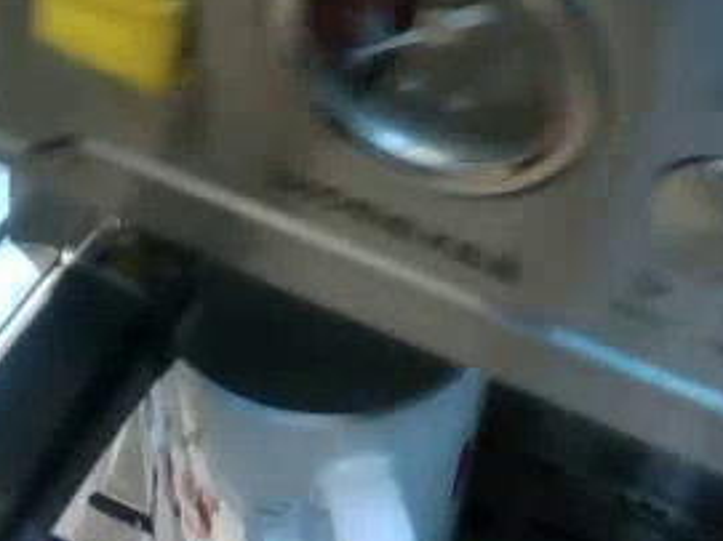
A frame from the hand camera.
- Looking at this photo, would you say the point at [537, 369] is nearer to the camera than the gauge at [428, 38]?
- no
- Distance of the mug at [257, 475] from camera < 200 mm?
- no
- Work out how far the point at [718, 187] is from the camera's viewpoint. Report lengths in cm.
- 20.4 cm
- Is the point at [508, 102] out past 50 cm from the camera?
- no
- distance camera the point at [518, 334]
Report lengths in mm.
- 239 mm
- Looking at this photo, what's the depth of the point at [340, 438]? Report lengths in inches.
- 13.1 in
